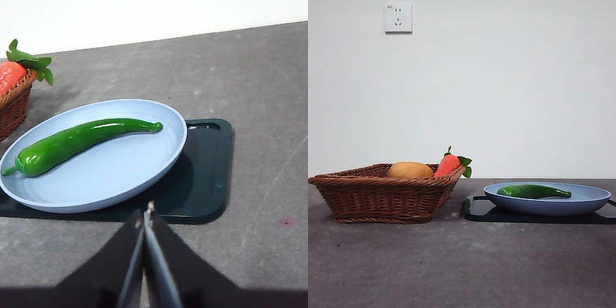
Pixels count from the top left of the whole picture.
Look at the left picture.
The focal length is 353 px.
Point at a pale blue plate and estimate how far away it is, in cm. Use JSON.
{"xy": [122, 191], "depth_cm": 29.6}
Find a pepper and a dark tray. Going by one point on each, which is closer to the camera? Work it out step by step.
Pepper: pixel (80, 143), depth ≈ 39.3 cm
Dark tray: pixel (200, 175), depth ≈ 33.7 cm
Comparison: 33.7 < 39.3
Answer: dark tray
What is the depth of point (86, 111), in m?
0.439
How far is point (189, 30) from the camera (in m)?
0.712
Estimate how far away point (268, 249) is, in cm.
25.8
